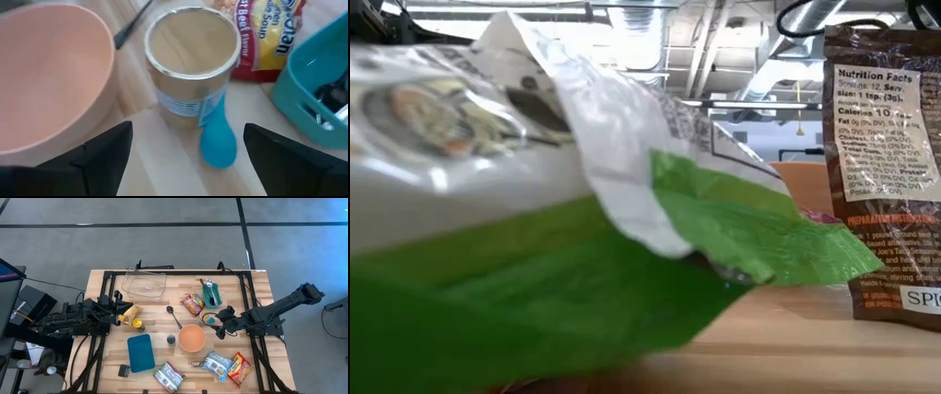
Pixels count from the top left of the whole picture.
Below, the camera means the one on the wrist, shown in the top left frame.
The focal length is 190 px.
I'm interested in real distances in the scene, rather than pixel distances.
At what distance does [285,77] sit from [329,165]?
0.12m

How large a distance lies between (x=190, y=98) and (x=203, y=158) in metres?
0.09

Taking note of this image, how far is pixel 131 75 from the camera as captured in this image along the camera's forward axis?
23.5 cm

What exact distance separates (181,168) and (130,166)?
5.1 centimetres

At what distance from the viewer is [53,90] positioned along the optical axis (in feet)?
0.71

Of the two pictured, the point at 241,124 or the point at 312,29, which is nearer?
the point at 241,124

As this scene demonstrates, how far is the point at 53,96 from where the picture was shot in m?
0.22

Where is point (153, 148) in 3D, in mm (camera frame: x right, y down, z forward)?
(-22, 53, 195)

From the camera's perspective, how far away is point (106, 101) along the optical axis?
16.2cm

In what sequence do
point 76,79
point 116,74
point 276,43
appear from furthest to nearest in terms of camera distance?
1. point 76,79
2. point 276,43
3. point 116,74

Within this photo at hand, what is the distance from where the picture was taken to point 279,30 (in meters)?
0.19

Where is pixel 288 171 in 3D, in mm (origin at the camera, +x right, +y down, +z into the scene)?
(45, 29, 72)

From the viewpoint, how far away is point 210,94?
122 mm

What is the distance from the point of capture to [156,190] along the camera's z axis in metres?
0.18

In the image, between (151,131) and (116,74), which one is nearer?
(116,74)

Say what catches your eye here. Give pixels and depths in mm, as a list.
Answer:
- gold-lined open tin can (192, 63): 111 mm
- peach bowl (40, 74): 216 mm
- red-yellow soup packet (269, 35): 192 mm

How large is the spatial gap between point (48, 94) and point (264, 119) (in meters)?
0.25

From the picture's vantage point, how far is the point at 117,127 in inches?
3.72
